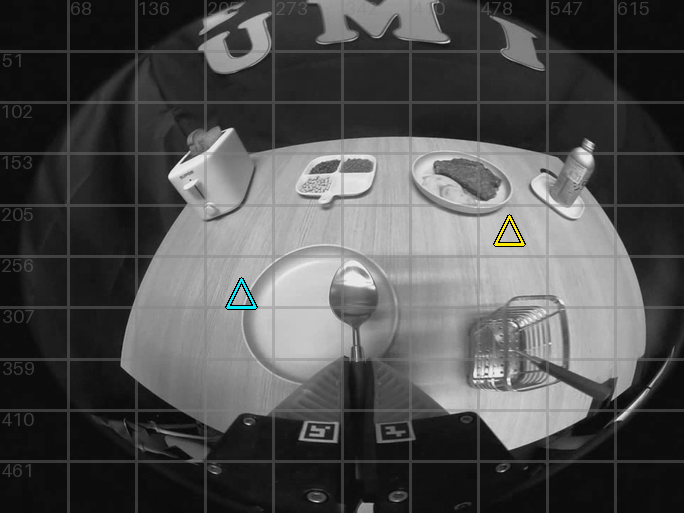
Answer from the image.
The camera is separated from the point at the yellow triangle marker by 31 cm.
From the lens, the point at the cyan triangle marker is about 34 cm away.
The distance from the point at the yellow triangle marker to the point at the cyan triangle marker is 45 cm.
